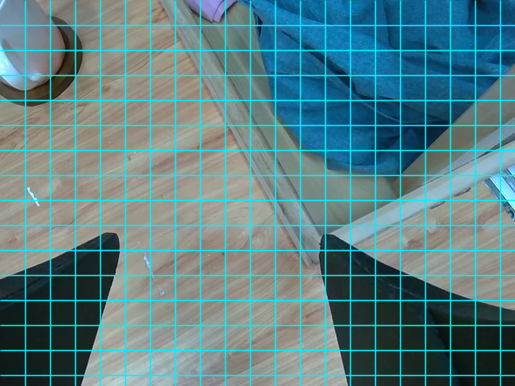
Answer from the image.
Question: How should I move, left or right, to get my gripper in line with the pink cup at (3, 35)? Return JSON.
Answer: {"estimate": "left"}

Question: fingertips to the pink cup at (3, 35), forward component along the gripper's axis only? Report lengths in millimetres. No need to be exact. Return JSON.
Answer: {"estimate_mm": 220}

